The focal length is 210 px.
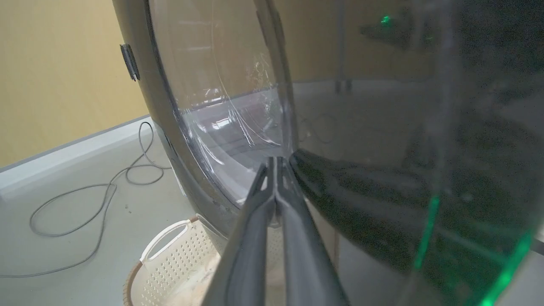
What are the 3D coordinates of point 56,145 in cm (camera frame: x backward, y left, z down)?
(-81.1, 88.1, -2.7)

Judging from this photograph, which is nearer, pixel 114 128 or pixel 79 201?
pixel 79 201

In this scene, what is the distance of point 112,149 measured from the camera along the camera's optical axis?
954 mm

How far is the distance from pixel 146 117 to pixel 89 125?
0.258 metres

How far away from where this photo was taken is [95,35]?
765 mm

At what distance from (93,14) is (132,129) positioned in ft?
1.659

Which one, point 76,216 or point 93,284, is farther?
point 76,216

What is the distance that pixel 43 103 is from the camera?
28.63 inches

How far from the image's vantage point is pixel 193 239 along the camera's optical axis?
0.500 m

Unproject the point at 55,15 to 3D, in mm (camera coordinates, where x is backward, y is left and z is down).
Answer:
(-652, 739, -467)

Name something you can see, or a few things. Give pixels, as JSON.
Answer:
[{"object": "door", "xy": [383, 191]}]

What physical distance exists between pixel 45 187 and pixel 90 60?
1.723ft

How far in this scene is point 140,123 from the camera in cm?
104.8

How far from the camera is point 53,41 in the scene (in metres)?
0.679

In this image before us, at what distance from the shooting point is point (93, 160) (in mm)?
894

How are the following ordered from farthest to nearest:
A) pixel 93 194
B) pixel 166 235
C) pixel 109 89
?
pixel 109 89, pixel 93 194, pixel 166 235

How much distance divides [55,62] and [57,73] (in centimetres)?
3.9

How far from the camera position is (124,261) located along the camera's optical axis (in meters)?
0.556
